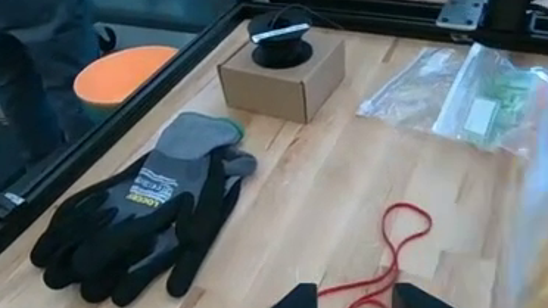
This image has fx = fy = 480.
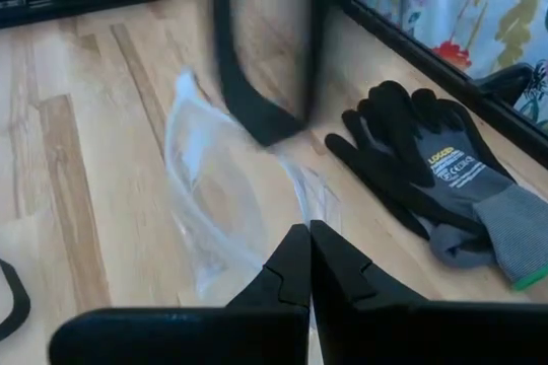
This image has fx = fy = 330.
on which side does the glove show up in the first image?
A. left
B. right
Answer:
A.
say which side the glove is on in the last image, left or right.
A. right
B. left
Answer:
A.
